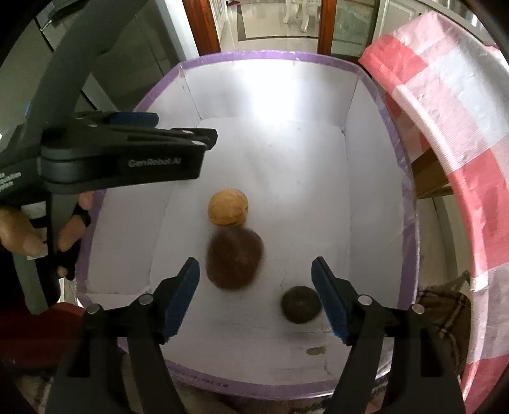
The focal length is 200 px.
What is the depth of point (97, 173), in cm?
6.0
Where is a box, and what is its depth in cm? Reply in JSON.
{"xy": [270, 57], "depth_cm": 19.1}
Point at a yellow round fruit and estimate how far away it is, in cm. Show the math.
Location: (227, 207)
Edge pixels: (207, 207), (248, 207)
Size in the image = 248 - 207 = 41 px
Real size ≈ 4.3 cm
Depth = focal length * real size / size in the image = 200 * 4.3 / 41 = 21.0 cm
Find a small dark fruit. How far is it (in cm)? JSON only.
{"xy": [301, 304], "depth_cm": 17.8}
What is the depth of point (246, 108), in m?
0.273
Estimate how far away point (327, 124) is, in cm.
26.8
